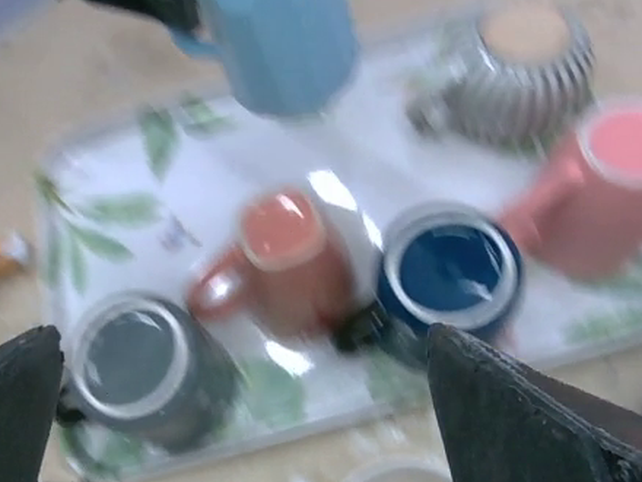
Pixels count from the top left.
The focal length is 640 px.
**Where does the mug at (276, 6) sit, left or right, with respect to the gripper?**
right

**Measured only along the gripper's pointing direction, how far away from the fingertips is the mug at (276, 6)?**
about 24.8 cm

